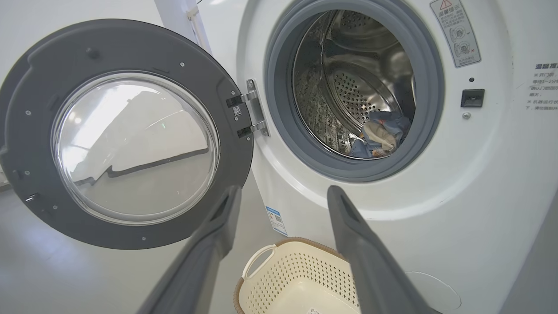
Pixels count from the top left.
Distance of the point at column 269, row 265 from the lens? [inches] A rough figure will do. 21 inches
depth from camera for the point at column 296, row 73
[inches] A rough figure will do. 20 inches
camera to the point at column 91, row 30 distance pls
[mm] 342 millimetres
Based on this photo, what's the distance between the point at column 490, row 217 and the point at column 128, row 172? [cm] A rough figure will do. 60 centimetres
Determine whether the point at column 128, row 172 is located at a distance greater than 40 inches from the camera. no
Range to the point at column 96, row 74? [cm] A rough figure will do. 36 centimetres
